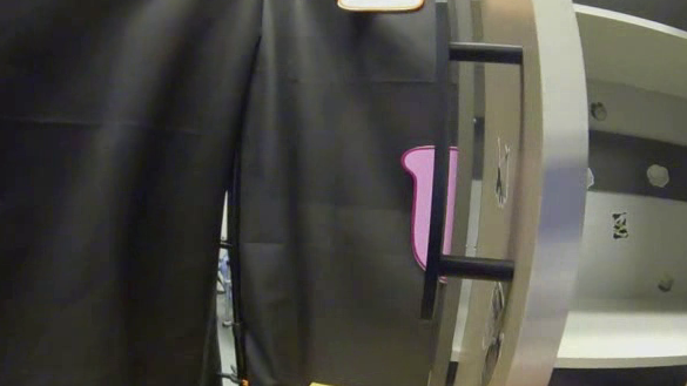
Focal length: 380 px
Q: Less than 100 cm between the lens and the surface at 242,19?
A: yes
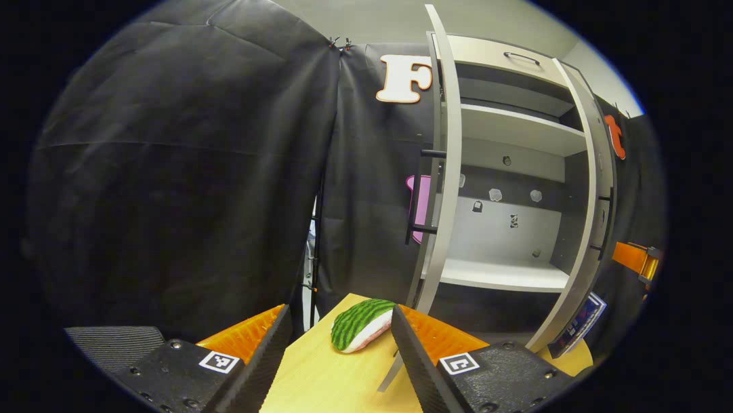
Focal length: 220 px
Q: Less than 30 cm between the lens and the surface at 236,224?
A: no
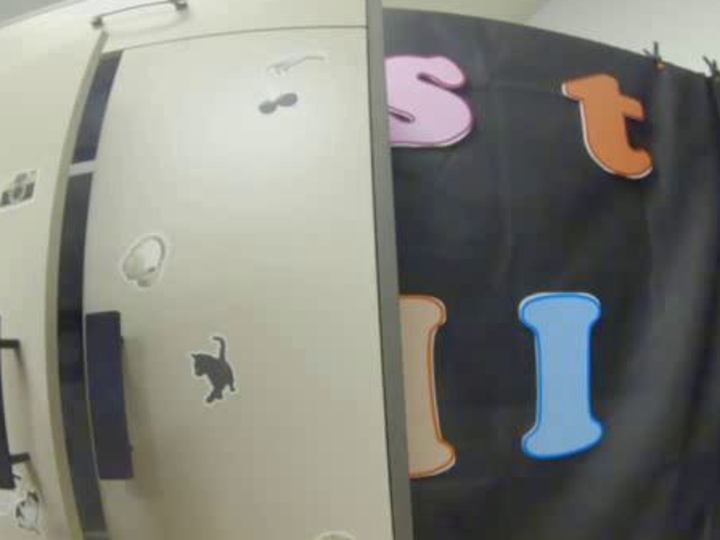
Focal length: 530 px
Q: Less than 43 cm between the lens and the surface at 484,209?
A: no
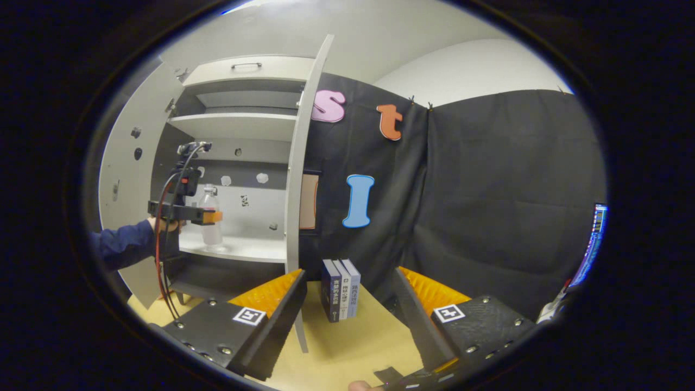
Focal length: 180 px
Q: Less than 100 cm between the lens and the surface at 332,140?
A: yes
